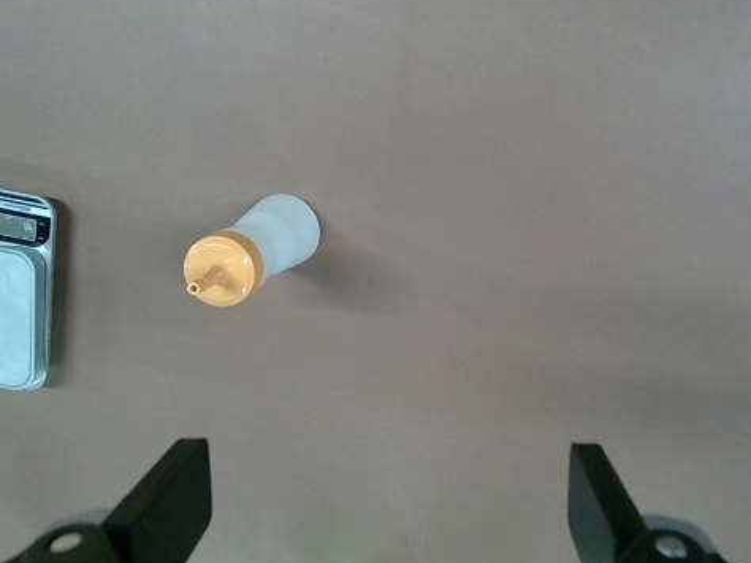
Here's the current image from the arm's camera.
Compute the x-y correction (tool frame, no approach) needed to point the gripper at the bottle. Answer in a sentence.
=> To point right at the bottle, I need to shift 4.5 in to the left and 0.8 in up.
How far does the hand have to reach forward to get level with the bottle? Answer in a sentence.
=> Looking down the gripper's axis, the fingertips are behind the bottle by 13.3 in.
